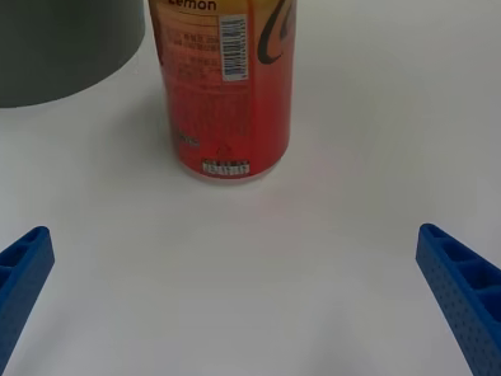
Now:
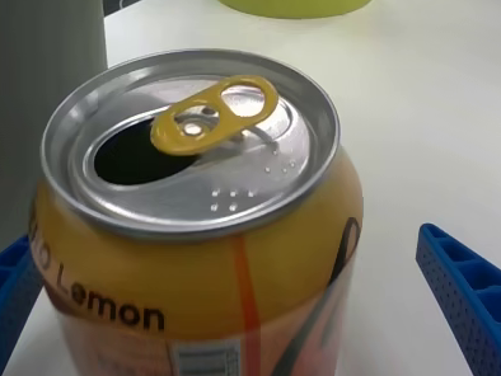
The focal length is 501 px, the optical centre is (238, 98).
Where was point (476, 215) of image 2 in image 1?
[389, 45]
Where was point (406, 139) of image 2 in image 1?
[348, 4]
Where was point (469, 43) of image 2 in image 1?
out of view
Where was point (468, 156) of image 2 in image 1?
[390, 13]
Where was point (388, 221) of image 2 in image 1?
[330, 50]
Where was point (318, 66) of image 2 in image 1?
out of view
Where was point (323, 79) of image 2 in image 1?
out of view
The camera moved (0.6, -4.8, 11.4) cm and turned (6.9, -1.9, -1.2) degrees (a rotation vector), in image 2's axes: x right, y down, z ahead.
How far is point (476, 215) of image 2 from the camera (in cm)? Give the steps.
Same point in image 1: (389, 45)
Lens distortion: small
Without the rotation = (389, 45) rotated by (-6.9, 1.9, 1.2) degrees = (407, 109)
Disparity in y = 109 - 215 = -106 px
Pixels from centre = 109 - 98 = 11 px
Depth = (focal length · move down - pixels from centre · move ahead) / disparity = (501 · (-4.8) - 11 · 11.4) / (-106) = (-2404.8 - 125.4) / (-106) = -2530.2 / (-106) = 23.9 cm
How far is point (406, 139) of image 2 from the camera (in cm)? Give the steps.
Same point in image 1: (348, 4)
Lens distortion: small
Without the rotation = (348, 4) rotated by (-6.9, 1.9, 1.2) degrees = (365, 67)
Disparity in y = 67 - 139 = -72 px
Pixels from centre = 67 - 98 = -31 px
Depth = (focal length · move down - pixels from centre · move ahead) / disparity = (501 · (-4.8) - (-31) · 11.4) / (-72) = (-2404.8 - (-353.4)) / (-72) = -2051.4 / (-72) = 28.5 cm
